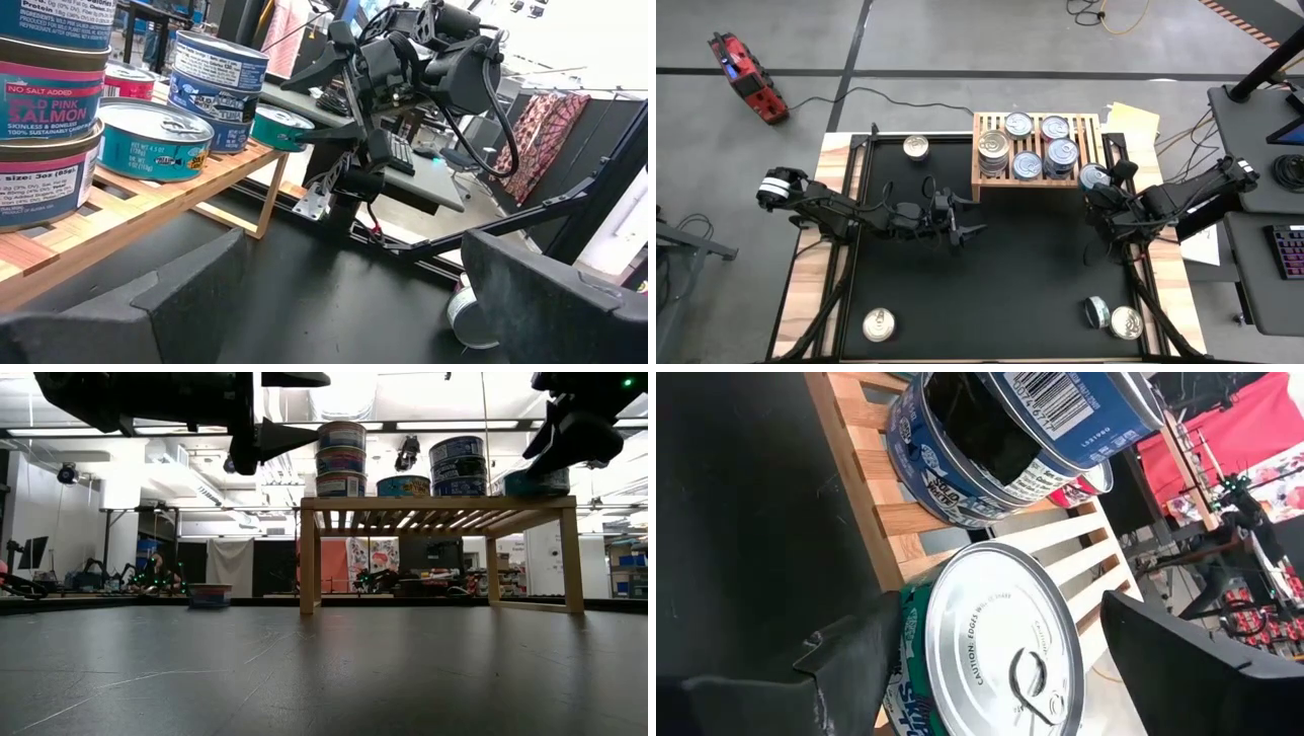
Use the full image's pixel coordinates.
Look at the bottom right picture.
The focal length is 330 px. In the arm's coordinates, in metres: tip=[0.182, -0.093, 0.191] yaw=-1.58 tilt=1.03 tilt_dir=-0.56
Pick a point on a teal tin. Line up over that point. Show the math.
Teal tin: at (990, 645)
Going straight down, the gripper lands at: (975, 617)
Gap right in the image ≈ 0.007 m
Gap up in the image ≈ -0.010 m
Image right, in the arm's axes = (cos(yaw), sin(yaw)) = (cos(-1.58), sin(-1.58)) = (-0.009, -1.000)
Image up, in the arm's axes = (-sin(yaw), cos(yaw)) = (1.000, -0.009)
Move = gap right × image right + gap up × image up = 0.007 × (-0.009, -1.000) + (-0.010) × (1.000, -0.009) = (-0.010, -0.007) m
Goal = tip + move = (0.182, -0.093) + (-0.010, -0.007) = (0.172, -0.100) m
Length of the move = √((-0.010)² + (-0.007)²) = 0.012 m
Already lined up (within 0.02 m)? 0.012 < 0.02, so yes
